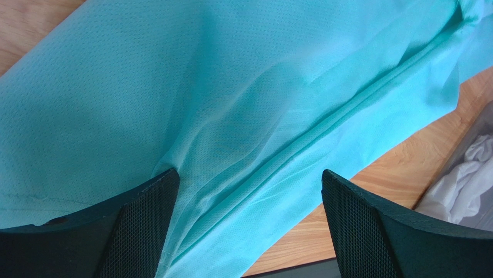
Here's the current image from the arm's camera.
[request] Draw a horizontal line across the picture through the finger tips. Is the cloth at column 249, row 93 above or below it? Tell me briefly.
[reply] In the picture, the cloth at column 249, row 93 is above the finger tips.
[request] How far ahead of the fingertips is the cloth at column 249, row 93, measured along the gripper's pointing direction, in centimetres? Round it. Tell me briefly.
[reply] The axial distance from the jaws to the cloth at column 249, row 93 is 3 centimeters.
